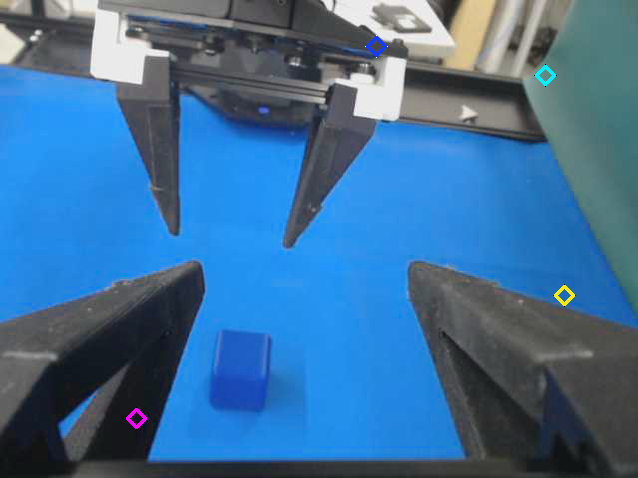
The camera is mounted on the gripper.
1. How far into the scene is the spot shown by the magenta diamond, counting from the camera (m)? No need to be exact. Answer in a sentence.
The distance between the lens and the spot shown by the magenta diamond is 0.13 metres.
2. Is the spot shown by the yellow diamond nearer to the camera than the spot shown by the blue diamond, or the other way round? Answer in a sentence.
For the spot shown by the blue diamond versus the spot shown by the yellow diamond, closer to the camera is the spot shown by the blue diamond.
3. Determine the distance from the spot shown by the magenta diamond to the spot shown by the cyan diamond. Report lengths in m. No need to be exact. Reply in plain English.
Straight-line distance, the spot shown by the magenta diamond to the spot shown by the cyan diamond: 0.90 metres.
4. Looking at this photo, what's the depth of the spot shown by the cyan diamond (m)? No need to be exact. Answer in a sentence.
From where the picture was taken, the spot shown by the cyan diamond is about 0.90 metres away.
